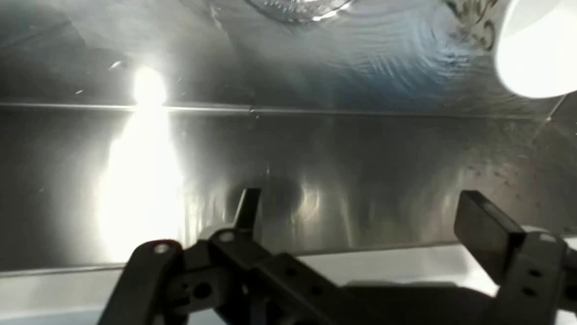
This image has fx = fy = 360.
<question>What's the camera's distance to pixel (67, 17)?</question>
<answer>Around 0.244m.</answer>
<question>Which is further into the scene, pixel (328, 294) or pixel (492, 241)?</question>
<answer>Pixel (492, 241).</answer>
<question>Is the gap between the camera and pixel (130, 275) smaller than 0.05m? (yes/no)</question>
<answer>No.</answer>
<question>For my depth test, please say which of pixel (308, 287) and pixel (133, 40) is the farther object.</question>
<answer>Pixel (133, 40).</answer>
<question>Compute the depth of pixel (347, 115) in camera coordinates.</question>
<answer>Around 0.335m.</answer>
